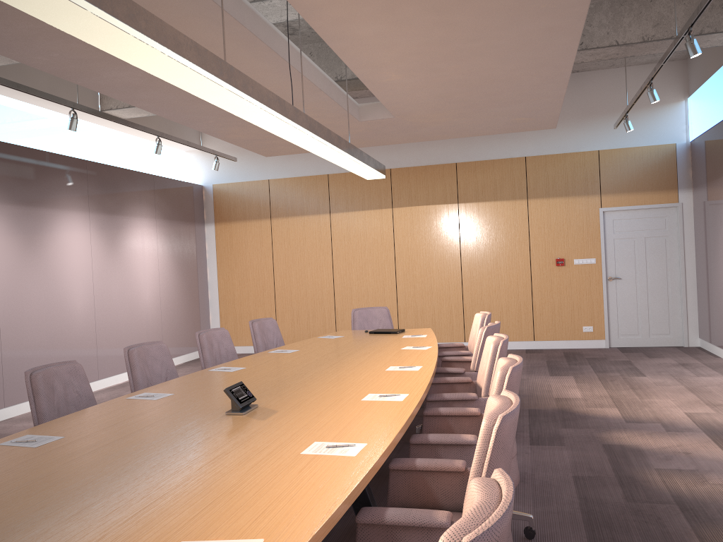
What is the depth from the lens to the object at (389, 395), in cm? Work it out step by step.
Opposite edges: (378, 396), (400, 395)
Actual size parallel to the image plane: about 12.1 cm
Apparent size = sqrt((400 - 378)^2 + (396 - 395)^2) = 22 px
Focal length: about 630 px
Depth = focal length * actual size / apparent size = 630 * 12.1 / 22 = 346.5 cm
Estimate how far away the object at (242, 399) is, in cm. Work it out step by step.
Opposite edges: (224, 390), (256, 407)
Actual size parallel to the image plane: about 19.6 cm
Apparent size = sqrt((256 - 224)^2 + (407 - 390)^2) = 36 px
Depth = focal length * actual size / apparent size = 630 * 19.6 / 36 = 343.0 cm
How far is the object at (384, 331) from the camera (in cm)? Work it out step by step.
Opposite edges: (367, 331), (405, 331)
Actual size parallel to the image plane: about 39.7 cm
Apparent size = 405 - 367 = 38 px
Depth = focal length * actual size / apparent size = 630 * 39.7 / 38 = 658.2 cm
